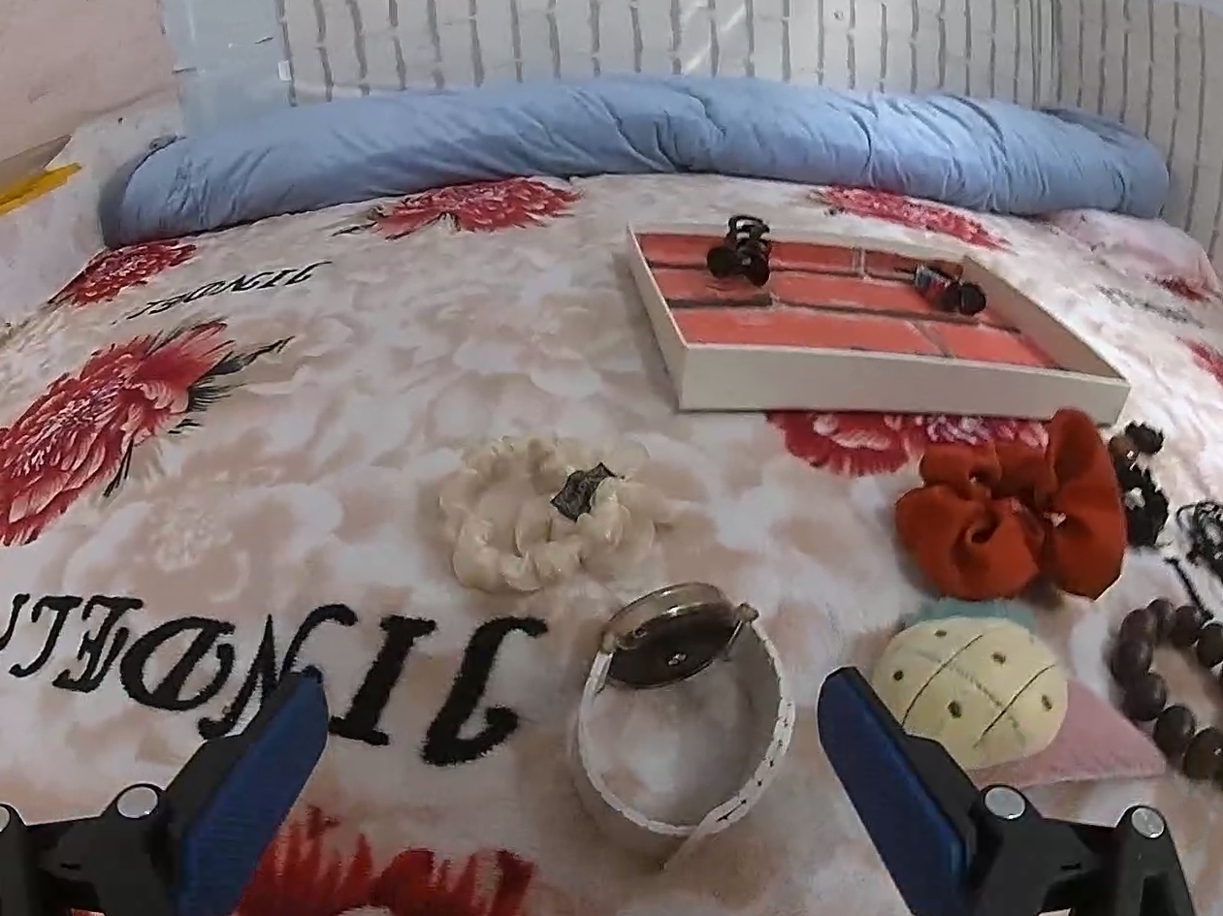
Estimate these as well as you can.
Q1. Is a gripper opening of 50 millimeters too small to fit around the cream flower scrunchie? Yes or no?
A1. yes

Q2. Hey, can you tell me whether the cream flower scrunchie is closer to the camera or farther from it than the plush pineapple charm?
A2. farther

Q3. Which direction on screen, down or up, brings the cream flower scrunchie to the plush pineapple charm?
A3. down

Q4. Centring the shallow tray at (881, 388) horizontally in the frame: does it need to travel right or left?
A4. left

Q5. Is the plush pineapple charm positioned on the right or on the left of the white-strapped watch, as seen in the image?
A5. right

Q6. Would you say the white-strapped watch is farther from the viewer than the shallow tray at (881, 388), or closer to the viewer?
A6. closer

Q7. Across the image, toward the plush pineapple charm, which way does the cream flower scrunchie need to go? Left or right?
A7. right

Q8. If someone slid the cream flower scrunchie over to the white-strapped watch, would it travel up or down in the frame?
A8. down

